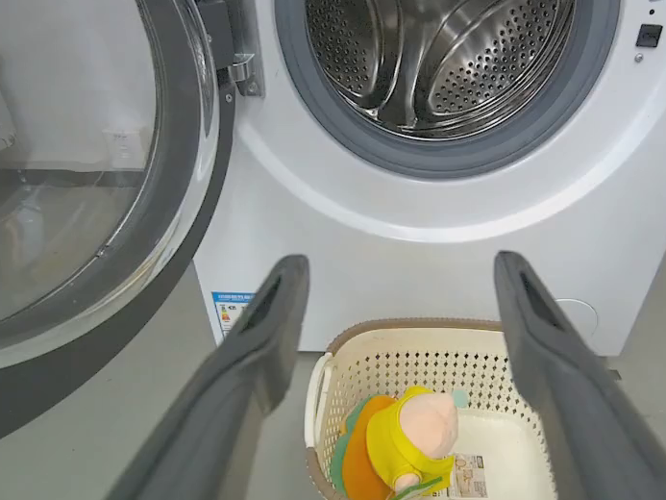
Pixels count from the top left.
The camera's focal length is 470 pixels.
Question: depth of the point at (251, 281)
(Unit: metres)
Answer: Approximately 0.644 metres.

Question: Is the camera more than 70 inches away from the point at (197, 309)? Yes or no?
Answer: No.

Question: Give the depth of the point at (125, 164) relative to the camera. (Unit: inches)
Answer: Approximately 15.6 inches.

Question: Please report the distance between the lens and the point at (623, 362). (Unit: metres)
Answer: Approximately 0.681 metres.

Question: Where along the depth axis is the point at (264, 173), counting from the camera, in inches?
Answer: Approximately 21.6 inches.

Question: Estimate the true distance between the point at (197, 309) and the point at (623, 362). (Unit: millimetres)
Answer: Approximately 712 millimetres.

